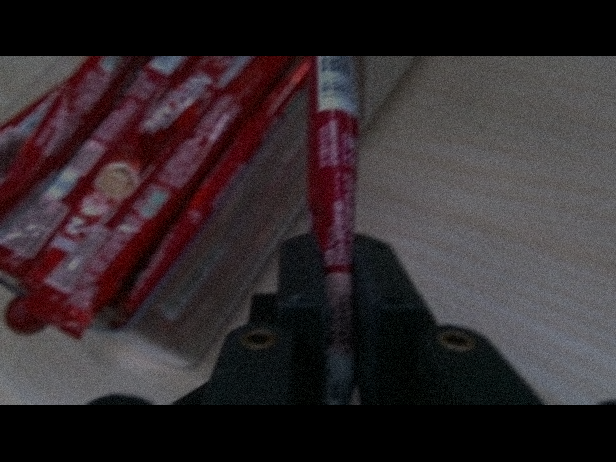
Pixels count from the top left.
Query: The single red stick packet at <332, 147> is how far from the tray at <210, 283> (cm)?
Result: ~8.8 cm
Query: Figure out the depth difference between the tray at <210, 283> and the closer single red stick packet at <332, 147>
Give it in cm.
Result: ~6.5 cm
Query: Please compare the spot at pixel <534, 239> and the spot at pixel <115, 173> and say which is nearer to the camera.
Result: the spot at pixel <115, 173>
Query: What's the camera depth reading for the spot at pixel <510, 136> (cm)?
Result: ~24.8 cm
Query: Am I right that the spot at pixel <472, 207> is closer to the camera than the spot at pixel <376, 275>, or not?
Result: no
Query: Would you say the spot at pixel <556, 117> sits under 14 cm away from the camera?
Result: no
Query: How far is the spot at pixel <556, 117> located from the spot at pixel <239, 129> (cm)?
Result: ~18.8 cm
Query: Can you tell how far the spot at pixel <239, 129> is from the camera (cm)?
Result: ~17.3 cm
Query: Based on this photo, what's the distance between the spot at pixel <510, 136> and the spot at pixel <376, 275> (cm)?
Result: ~20.2 cm
